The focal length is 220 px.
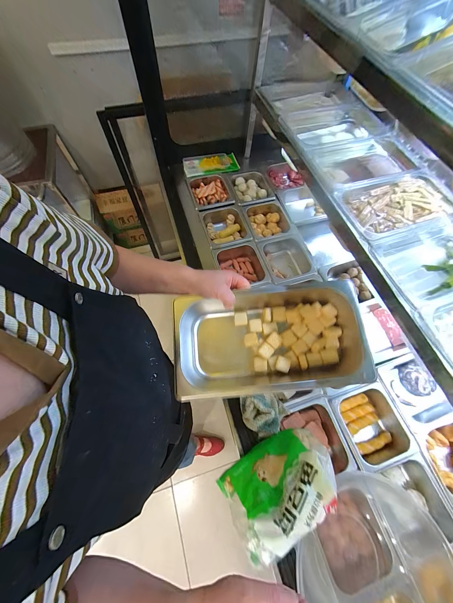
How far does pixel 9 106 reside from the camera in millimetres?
1031

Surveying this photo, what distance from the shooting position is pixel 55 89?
3.063 ft

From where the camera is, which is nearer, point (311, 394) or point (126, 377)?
point (126, 377)

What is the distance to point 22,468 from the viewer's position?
6.32 inches

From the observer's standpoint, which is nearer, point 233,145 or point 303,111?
point 303,111

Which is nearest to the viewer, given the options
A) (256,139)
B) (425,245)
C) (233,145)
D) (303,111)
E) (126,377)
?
(126,377)

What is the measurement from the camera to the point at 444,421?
22.24 inches

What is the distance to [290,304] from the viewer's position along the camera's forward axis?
43.6 cm

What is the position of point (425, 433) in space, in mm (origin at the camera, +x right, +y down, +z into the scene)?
(514, 341, 569)

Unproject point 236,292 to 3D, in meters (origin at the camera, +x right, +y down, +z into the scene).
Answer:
(0.018, -0.017, 0.407)

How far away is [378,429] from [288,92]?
122.0 centimetres

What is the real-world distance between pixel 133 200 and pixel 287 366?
1373mm

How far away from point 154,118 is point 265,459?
1125 millimetres

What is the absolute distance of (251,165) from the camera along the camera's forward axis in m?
1.044

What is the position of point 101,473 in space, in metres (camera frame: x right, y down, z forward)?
(-0.119, 0.164, 0.210)

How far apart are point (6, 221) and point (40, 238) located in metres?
0.029

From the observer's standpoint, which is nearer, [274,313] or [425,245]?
[274,313]

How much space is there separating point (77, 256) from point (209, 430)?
4.185ft

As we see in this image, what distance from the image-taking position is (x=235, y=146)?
0.947 m

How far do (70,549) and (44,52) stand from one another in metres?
1.454

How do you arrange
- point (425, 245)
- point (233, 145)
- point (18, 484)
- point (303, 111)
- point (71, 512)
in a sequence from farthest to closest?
point (233, 145)
point (303, 111)
point (425, 245)
point (71, 512)
point (18, 484)

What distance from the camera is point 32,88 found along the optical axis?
96.1cm

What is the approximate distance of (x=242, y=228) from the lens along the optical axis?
840mm
